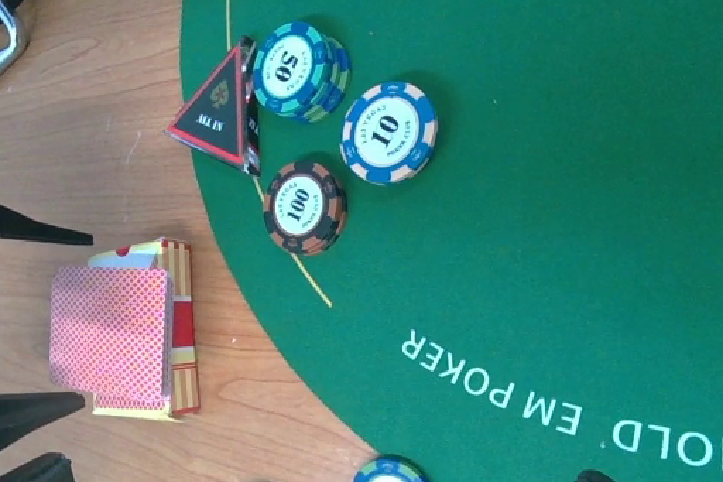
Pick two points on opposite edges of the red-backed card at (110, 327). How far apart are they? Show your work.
Physical size: about 6.4 cm
Opposite edges: (109, 393), (112, 269)
Size in the image = sqrt((112 - 109)^2 + (393 - 269)^2) = 124 px
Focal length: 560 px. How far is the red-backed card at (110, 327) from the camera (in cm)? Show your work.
Depth = focal length * physical size / size in the image = 560 * 6.4 / 124 = 28.9 cm
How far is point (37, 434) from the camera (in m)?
0.38
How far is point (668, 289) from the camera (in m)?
0.18
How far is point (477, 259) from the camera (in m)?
0.21
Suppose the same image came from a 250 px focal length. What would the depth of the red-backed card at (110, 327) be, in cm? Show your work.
Depth = focal length * physical size / size in the image = 250 * 6.4 / 124 = 12.9 cm
